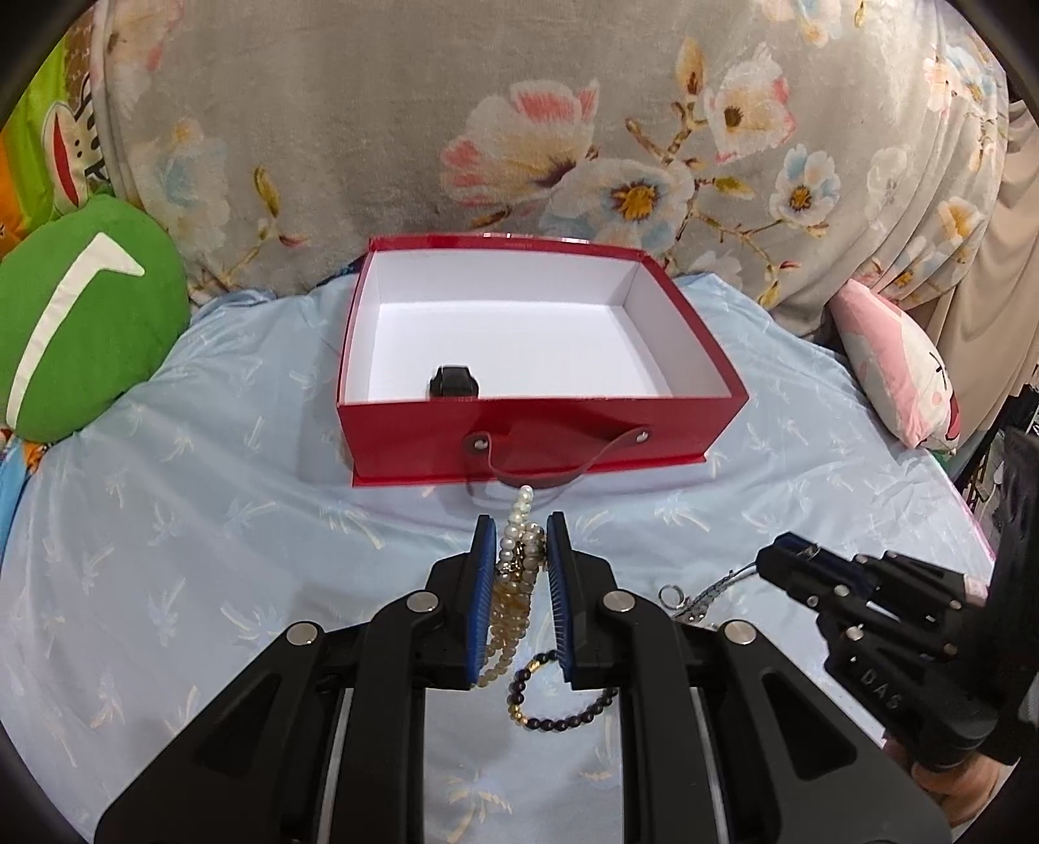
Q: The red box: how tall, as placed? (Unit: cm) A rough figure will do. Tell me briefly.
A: It stands 10 centimeters high.
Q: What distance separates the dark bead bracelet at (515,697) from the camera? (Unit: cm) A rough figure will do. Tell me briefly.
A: 19 centimeters or so.
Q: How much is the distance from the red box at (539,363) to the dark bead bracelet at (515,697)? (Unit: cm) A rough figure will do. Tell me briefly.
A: They're about 31 centimeters apart.
